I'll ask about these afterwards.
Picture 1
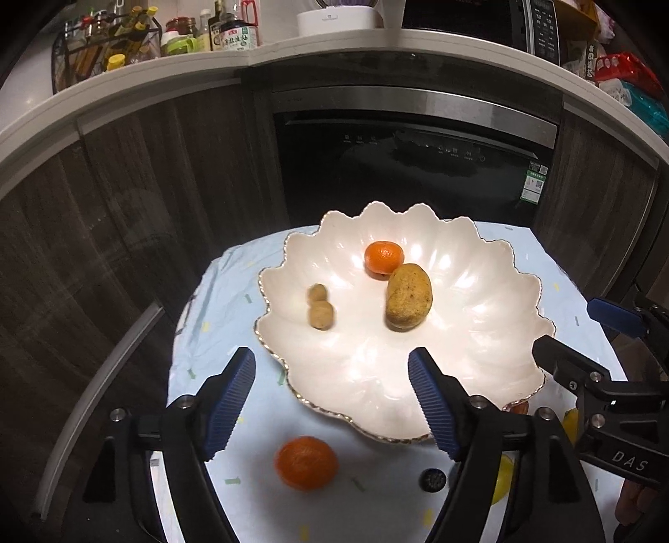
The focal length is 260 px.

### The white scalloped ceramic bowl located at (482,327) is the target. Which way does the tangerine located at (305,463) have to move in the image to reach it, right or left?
right

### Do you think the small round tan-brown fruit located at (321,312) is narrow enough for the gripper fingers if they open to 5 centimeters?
Yes.

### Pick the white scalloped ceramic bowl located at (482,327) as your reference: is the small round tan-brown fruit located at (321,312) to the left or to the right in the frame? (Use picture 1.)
left

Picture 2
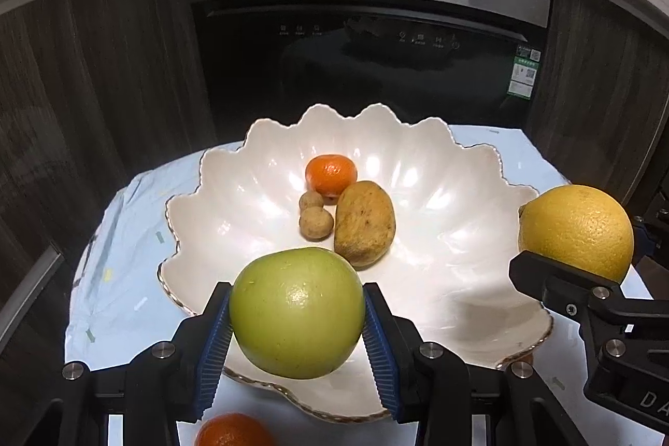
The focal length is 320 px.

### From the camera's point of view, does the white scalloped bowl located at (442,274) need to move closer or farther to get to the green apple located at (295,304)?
closer

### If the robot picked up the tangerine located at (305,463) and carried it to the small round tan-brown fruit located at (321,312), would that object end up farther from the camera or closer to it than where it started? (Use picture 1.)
farther

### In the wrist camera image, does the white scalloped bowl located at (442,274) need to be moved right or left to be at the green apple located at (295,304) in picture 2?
left

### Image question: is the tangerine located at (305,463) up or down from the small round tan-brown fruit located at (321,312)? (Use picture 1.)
down

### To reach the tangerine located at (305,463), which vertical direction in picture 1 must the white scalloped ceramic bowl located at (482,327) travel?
down

